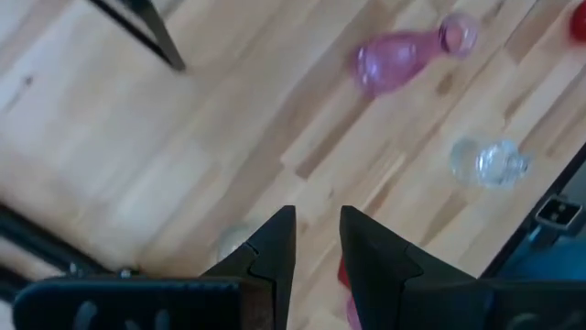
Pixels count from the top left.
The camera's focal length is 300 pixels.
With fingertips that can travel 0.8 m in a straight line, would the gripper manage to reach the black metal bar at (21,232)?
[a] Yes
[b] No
a
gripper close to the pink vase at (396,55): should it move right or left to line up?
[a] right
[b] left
a
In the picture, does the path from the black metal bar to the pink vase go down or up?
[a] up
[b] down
a
